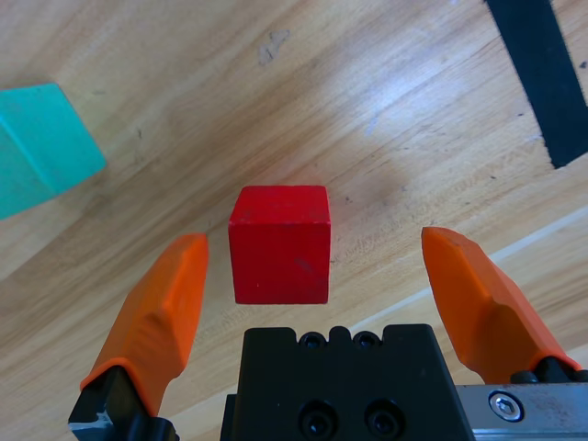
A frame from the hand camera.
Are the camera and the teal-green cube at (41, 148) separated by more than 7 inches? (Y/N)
N.
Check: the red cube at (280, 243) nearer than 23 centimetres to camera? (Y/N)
Y.
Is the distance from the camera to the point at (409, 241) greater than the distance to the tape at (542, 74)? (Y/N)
Y.
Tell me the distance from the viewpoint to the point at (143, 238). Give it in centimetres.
Around 18.8 centimetres.
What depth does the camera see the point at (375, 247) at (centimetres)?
18.7 centimetres, roughly.
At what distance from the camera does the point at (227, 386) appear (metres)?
I'd say 0.236 metres.
